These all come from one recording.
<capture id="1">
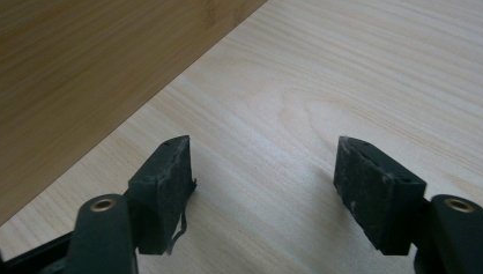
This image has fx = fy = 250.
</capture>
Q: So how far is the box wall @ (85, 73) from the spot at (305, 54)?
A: 11.4cm
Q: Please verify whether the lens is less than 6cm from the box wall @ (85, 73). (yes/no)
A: No
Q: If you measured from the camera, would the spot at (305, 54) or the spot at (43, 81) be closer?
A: The spot at (43, 81)
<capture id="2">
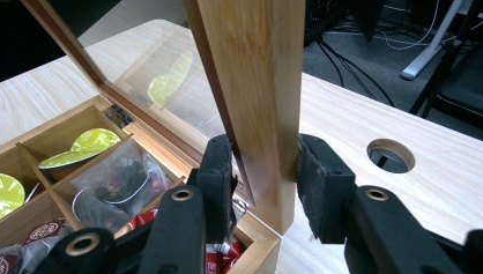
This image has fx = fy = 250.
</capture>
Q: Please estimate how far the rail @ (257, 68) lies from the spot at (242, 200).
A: 11.4cm
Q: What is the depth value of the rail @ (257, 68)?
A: 6.5cm
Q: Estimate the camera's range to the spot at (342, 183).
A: 7.3cm
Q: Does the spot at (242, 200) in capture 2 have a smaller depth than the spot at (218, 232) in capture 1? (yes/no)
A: No
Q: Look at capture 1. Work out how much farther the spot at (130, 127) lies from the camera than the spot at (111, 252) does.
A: 7.5cm
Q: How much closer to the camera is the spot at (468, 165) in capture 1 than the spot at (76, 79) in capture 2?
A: 30.4cm
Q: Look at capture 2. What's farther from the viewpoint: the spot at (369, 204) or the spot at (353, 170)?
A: The spot at (353, 170)
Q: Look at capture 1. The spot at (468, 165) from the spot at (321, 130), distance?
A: 6.4cm
